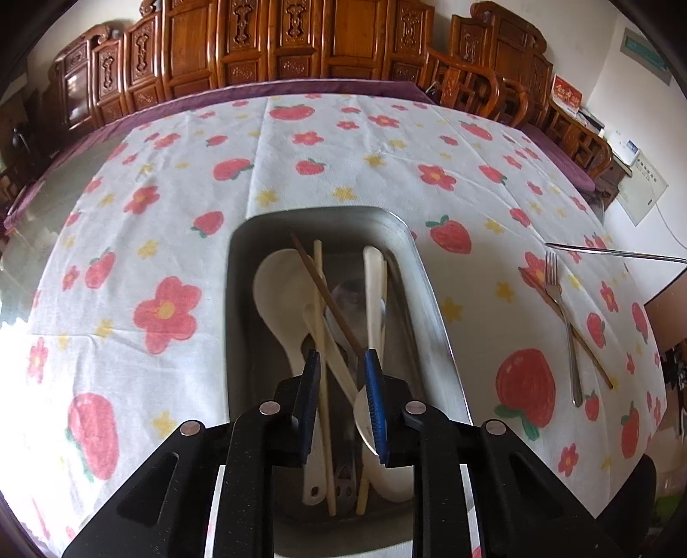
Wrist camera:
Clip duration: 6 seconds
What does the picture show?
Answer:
A black gripper is over a metal tray of spoons and chopsticks on a table with a strawberry-patterned cloth, with a fork and a stick lying to the right.
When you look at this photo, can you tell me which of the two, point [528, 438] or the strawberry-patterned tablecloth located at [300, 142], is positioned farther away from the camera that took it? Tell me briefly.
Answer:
Looks like the strawberry-patterned tablecloth located at [300, 142].
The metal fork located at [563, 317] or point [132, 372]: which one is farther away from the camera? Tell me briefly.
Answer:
That's the metal fork located at [563, 317].
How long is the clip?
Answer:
The clip is 6 seconds long.
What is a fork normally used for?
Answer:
Picking up and eating food
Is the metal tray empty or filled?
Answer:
Filled with utensils
